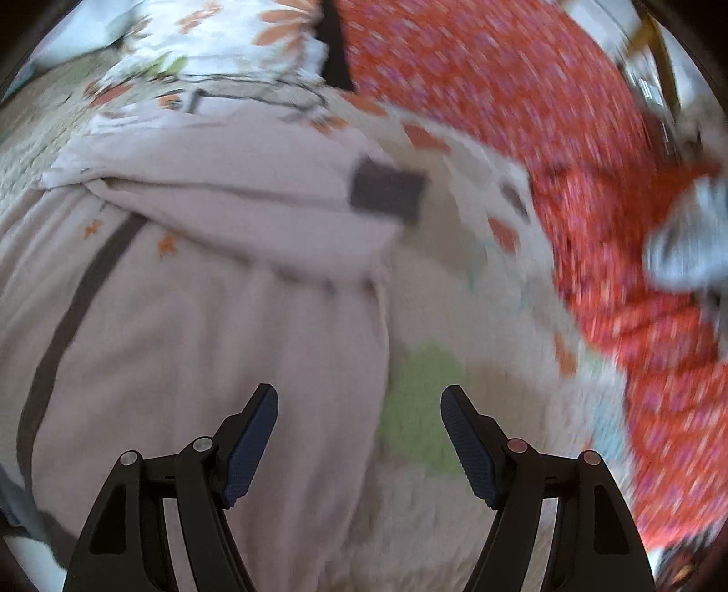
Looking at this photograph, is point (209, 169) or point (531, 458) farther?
point (209, 169)

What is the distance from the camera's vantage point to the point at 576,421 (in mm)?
212

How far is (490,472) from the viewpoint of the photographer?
6.3 cm

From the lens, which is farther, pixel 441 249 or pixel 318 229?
pixel 441 249

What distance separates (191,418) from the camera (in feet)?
0.369

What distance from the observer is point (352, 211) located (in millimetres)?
208

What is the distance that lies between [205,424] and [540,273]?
379 millimetres

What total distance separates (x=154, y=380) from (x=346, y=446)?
0.349 ft

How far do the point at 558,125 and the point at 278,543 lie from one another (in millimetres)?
682

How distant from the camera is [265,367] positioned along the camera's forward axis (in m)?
0.141

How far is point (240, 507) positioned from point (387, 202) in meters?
0.234

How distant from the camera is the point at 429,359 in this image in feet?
0.623

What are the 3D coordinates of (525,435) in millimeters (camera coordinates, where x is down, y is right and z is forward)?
(102, 138, 187)

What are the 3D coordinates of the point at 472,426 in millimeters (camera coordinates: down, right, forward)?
(37, 37, 81)

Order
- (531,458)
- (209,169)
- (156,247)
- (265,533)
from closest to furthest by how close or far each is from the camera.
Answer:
(531,458)
(265,533)
(156,247)
(209,169)

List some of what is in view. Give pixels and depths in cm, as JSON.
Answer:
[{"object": "orange-red spotted cloth", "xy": [523, 114], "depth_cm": 36.0}]

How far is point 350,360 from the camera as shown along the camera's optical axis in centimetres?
15.8

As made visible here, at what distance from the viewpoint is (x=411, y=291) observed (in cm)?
21.4
